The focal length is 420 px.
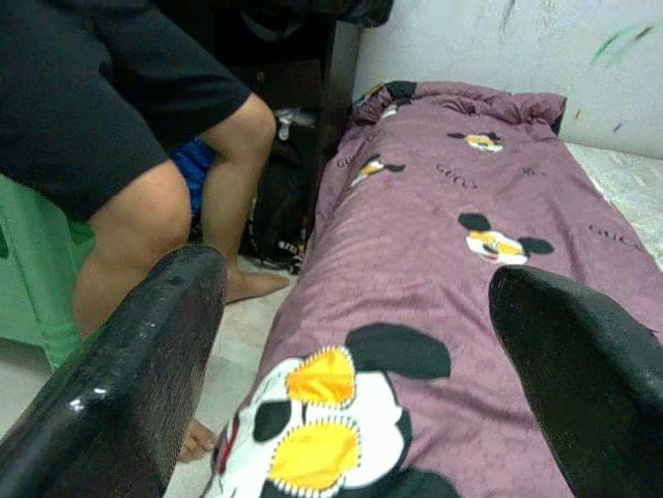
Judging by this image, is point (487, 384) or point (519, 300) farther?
point (487, 384)

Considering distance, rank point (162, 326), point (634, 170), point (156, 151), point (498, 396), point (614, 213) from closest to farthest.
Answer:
point (162, 326), point (498, 396), point (156, 151), point (614, 213), point (634, 170)

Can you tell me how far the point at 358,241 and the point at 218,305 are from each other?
481 millimetres

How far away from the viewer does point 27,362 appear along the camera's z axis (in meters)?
0.85

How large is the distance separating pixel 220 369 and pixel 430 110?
0.84 meters

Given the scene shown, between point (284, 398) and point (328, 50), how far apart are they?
2.659 feet

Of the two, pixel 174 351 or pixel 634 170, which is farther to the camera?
pixel 634 170

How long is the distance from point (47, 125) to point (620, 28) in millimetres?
1318

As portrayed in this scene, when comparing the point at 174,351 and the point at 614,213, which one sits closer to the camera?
the point at 174,351

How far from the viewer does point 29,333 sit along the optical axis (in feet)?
2.44

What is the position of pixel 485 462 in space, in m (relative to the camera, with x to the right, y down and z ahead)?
(0.115, 0.162, 0.318)

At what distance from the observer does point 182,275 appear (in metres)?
0.08

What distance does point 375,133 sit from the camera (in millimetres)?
1046

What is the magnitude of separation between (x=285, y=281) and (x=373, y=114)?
55.0cm

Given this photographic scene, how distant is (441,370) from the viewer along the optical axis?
1.246 ft

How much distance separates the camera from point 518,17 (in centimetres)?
113.6

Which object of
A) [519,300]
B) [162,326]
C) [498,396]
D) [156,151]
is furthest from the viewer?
[156,151]

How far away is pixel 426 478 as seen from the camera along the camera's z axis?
0.30 m

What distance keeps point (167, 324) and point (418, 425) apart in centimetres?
30.4

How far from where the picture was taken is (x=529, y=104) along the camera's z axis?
1128 mm

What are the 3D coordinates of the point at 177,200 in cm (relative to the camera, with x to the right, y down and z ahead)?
(-19.3, -5.8, 52.2)

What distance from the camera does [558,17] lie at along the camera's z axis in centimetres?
111.9

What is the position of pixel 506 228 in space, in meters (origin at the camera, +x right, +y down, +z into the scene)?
(0.268, -0.029, 0.654)
